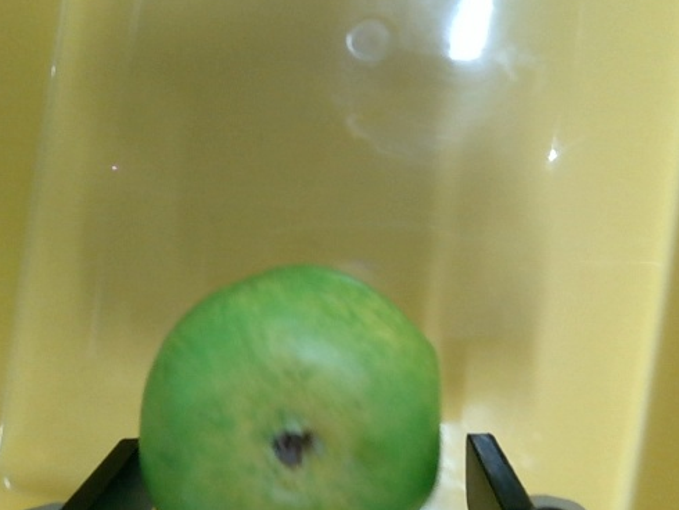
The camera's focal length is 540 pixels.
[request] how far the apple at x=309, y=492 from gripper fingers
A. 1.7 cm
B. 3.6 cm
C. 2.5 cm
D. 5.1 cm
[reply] D
